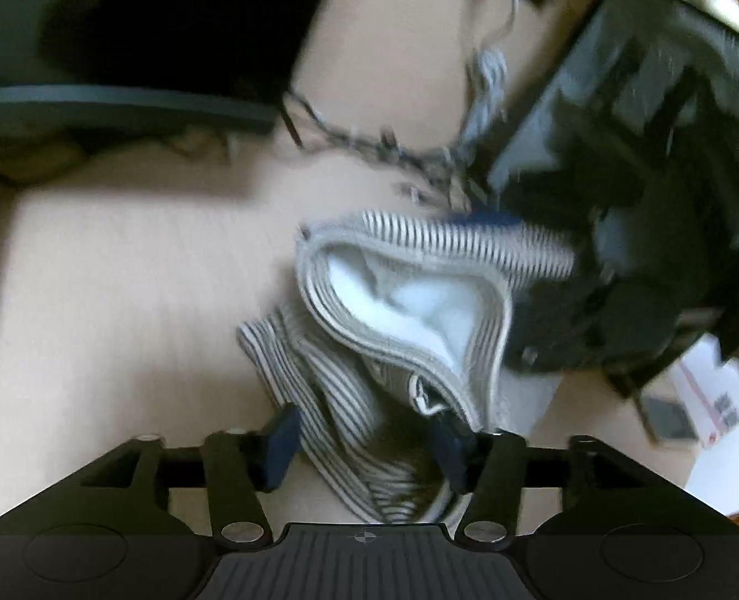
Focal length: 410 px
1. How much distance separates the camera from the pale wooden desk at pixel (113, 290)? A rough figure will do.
20 centimetres.
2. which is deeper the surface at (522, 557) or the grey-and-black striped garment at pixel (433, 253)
The grey-and-black striped garment at pixel (433, 253).
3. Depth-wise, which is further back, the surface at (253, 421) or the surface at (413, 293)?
The surface at (253, 421).
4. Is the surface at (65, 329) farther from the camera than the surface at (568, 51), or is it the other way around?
The surface at (568, 51).
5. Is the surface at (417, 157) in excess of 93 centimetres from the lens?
Nope.
